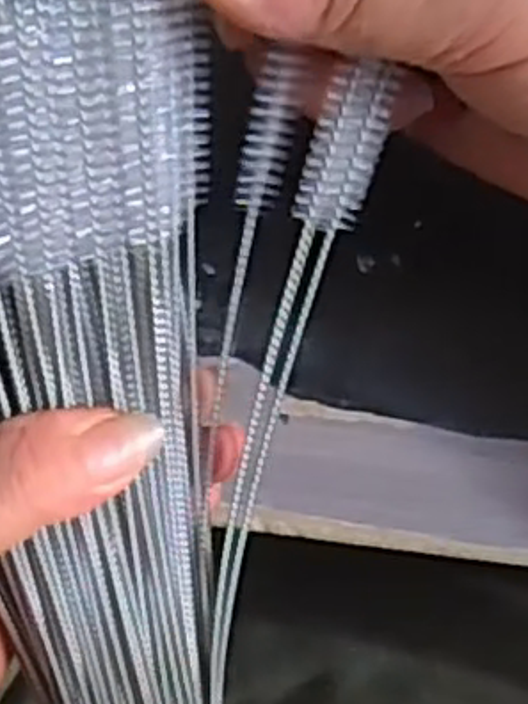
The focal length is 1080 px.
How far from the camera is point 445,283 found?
0.964ft

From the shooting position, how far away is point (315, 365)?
0.292m

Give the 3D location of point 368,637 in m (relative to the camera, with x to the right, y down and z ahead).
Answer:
(0.033, 0.090, 0.339)

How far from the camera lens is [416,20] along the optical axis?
197 mm

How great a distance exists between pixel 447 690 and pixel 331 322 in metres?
0.111

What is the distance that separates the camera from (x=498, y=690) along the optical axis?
0.307 metres

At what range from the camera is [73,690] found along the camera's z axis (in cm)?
25.2

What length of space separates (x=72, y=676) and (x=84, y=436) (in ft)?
0.233

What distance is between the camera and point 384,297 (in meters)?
0.294

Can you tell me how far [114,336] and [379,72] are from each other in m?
0.077

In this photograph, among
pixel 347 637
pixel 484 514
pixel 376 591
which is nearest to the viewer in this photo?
pixel 484 514

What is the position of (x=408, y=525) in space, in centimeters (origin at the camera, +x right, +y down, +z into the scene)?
(3.8, 4.6, 28.9)

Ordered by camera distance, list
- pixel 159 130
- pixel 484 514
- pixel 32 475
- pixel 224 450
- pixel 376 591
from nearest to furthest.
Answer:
pixel 32 475, pixel 159 130, pixel 224 450, pixel 484 514, pixel 376 591

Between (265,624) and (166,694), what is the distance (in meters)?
0.100

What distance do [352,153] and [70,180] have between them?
0.190ft

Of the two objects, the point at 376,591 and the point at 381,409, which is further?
the point at 376,591

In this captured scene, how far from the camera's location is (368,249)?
29.5 cm

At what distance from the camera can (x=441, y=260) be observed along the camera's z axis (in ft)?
0.964

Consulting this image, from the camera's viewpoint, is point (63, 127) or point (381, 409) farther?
point (381, 409)

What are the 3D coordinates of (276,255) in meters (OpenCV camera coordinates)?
(0.002, -0.021, 0.234)

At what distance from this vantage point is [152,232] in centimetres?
23.1
